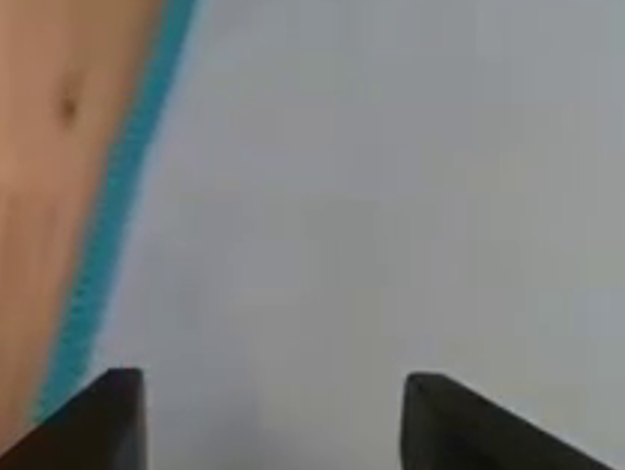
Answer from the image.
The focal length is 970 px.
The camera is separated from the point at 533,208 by 178 millimetres.
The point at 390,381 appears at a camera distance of 156 millimetres.
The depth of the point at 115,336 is 140 millimetres.
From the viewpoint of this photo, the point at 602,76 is 195 millimetres away.
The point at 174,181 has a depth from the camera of 151 millimetres.
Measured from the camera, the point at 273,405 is 147 millimetres away.
